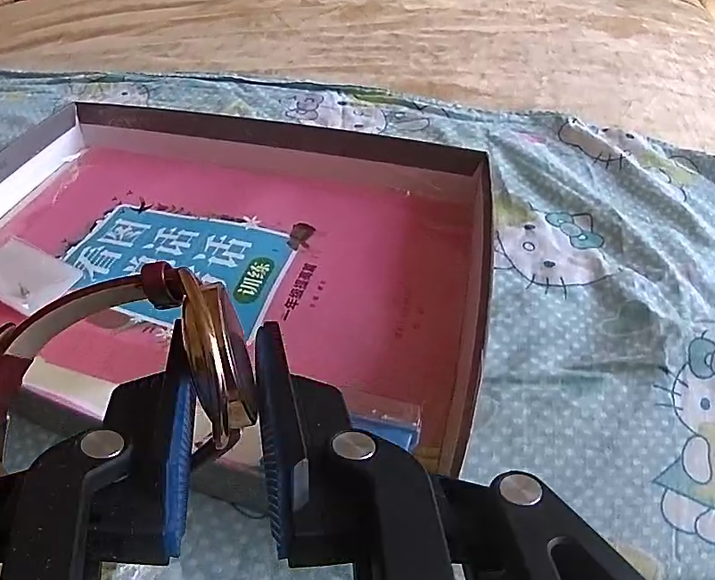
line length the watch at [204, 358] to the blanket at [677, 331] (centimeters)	24.7
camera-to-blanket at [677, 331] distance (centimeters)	24.7
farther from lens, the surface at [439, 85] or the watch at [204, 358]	surface at [439, 85]
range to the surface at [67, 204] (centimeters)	31.8
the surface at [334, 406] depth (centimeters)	9.1
